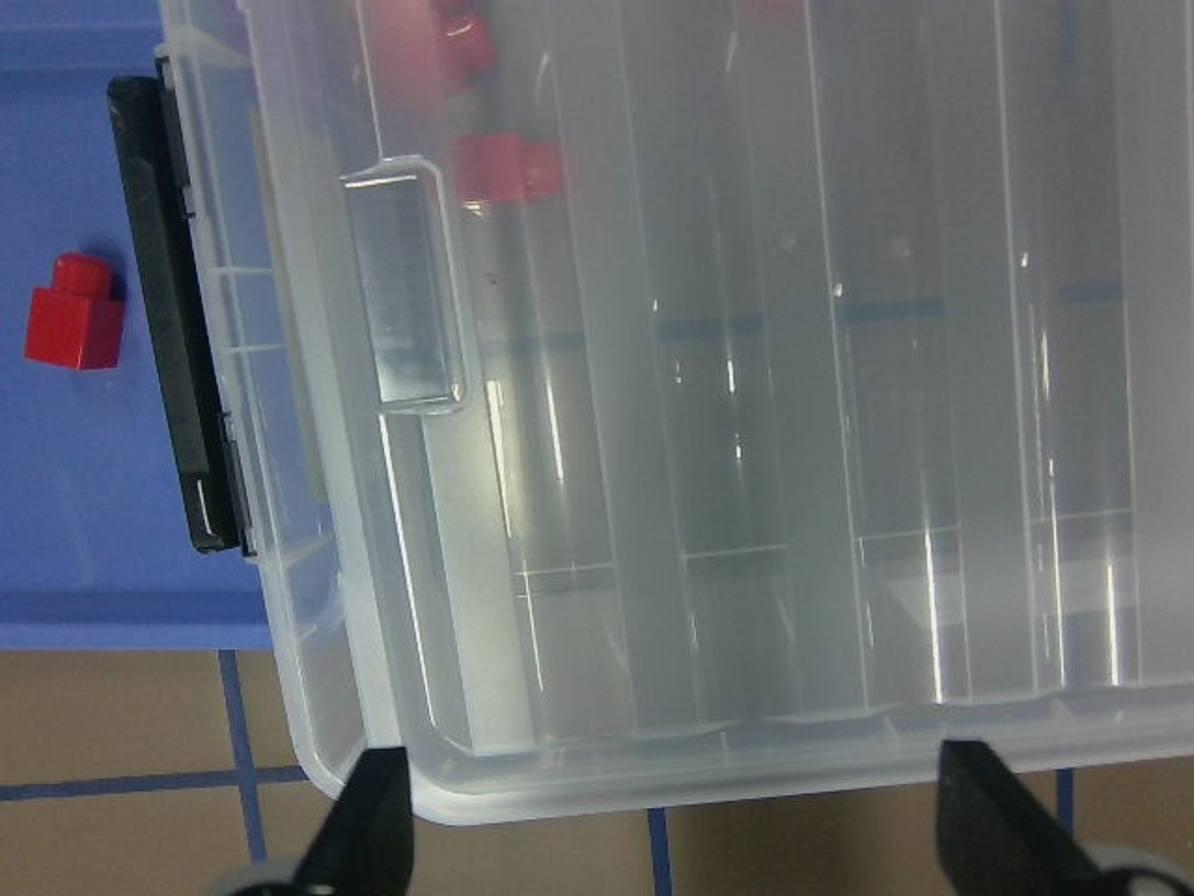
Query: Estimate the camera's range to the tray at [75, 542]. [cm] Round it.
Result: 48 cm
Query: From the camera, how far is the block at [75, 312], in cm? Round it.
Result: 44 cm
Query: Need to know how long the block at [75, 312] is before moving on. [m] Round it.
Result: 0.06 m
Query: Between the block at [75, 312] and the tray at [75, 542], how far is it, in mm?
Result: 133 mm
